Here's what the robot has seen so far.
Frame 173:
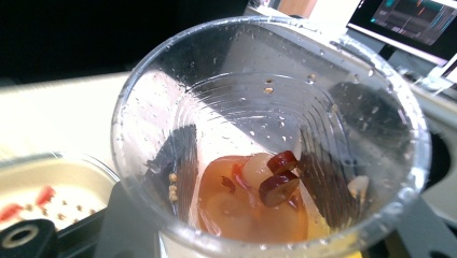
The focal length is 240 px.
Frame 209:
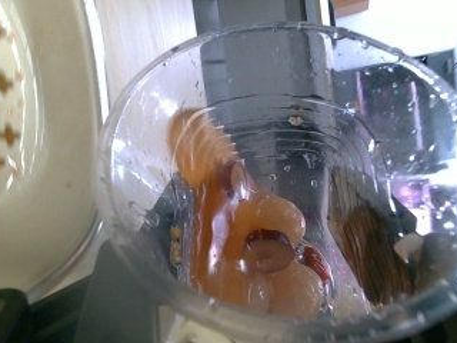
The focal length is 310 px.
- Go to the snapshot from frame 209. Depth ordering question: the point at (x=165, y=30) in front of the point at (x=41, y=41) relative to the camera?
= no
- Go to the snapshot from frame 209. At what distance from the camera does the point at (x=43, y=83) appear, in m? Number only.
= 0.125
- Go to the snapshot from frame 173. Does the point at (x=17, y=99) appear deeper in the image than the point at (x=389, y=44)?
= no
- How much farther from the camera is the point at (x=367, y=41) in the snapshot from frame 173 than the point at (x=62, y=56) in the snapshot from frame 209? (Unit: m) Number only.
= 1.323
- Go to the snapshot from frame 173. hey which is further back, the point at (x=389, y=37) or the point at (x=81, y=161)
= point at (x=389, y=37)
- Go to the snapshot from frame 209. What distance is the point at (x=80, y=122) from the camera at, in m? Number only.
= 0.123
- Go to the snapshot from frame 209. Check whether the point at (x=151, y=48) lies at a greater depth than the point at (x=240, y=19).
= no
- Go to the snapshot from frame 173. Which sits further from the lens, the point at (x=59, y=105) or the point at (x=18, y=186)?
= point at (x=59, y=105)
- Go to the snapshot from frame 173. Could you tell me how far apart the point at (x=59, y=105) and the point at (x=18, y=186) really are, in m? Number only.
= 0.291
